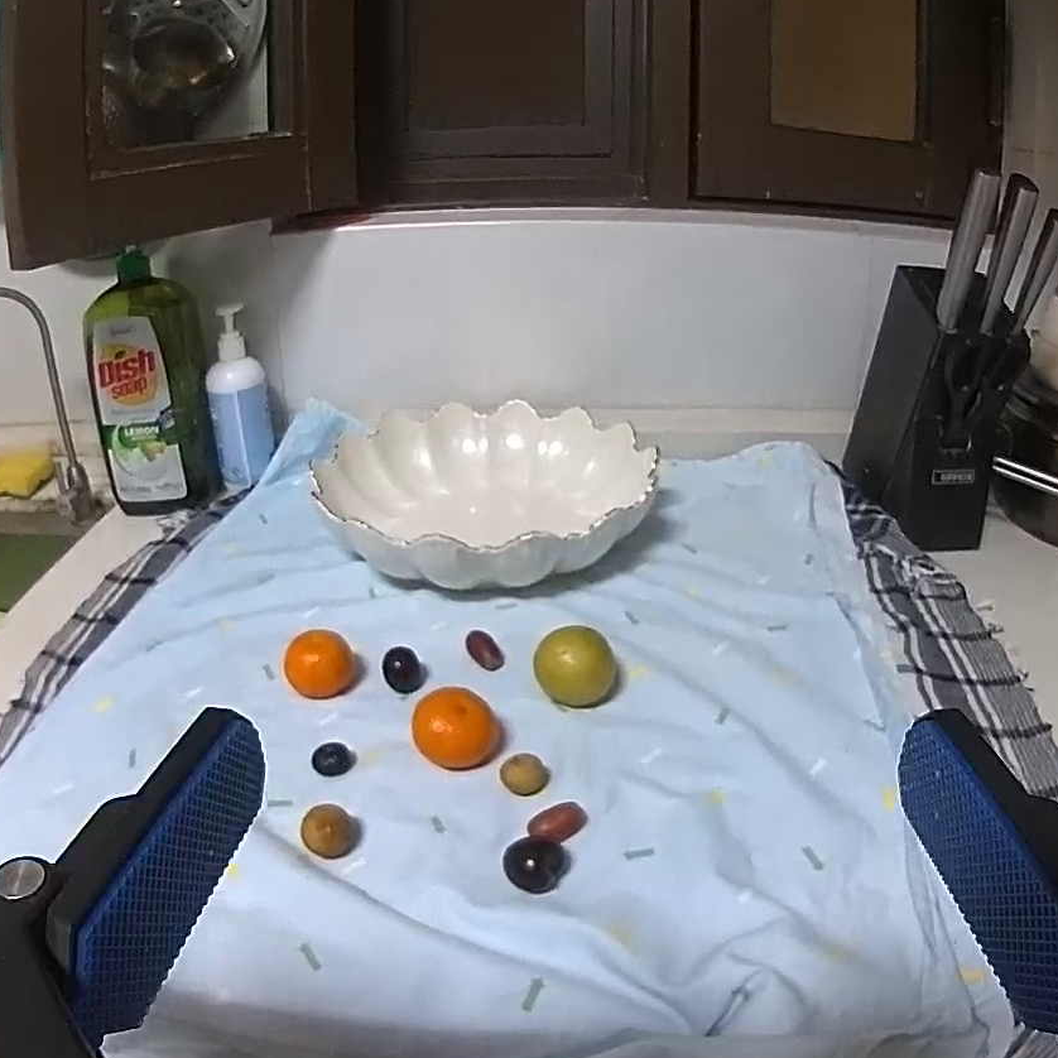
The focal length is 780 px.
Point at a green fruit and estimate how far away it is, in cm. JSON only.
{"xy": [573, 662], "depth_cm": 44.3}
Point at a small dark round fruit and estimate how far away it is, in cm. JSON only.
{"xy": [532, 861], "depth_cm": 32.9}
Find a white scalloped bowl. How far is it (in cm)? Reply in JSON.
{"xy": [455, 496], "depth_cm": 70.3}
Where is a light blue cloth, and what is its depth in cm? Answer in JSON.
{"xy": [749, 976], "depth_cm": 26.9}
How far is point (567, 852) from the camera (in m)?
0.351
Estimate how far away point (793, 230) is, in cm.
70.7
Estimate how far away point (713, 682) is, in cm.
47.2
